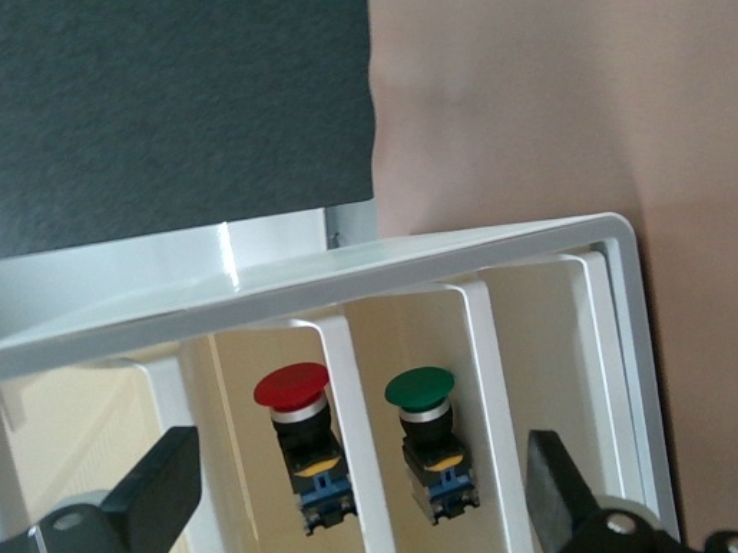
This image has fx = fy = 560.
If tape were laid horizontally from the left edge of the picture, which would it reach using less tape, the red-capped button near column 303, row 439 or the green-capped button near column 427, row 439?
The red-capped button
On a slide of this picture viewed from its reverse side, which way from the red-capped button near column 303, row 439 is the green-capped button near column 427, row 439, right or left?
Left
